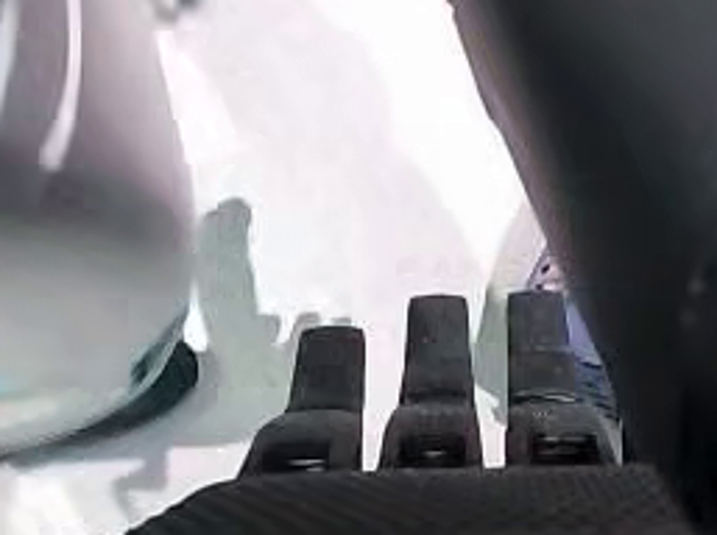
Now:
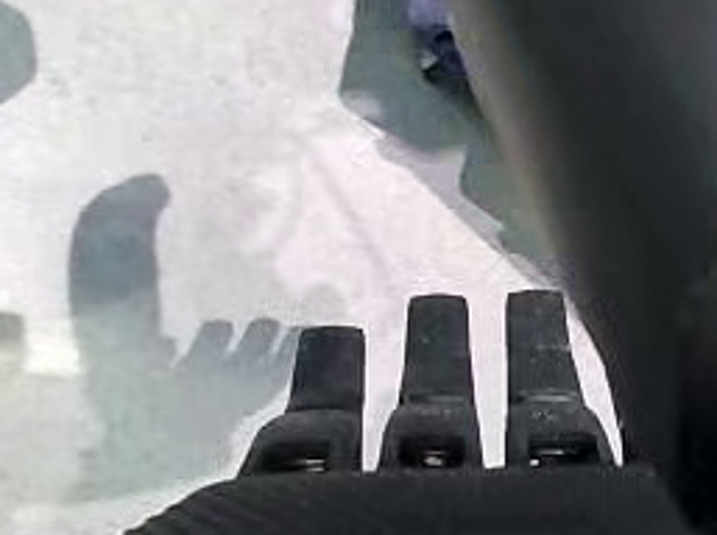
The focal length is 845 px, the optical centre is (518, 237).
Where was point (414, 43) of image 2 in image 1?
hidden
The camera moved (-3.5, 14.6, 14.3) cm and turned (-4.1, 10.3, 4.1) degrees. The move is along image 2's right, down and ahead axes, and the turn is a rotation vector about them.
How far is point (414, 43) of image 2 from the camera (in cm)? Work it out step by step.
Match in image 1: hidden, so can't triangulate
Estimated depth ≈ 50.3 cm
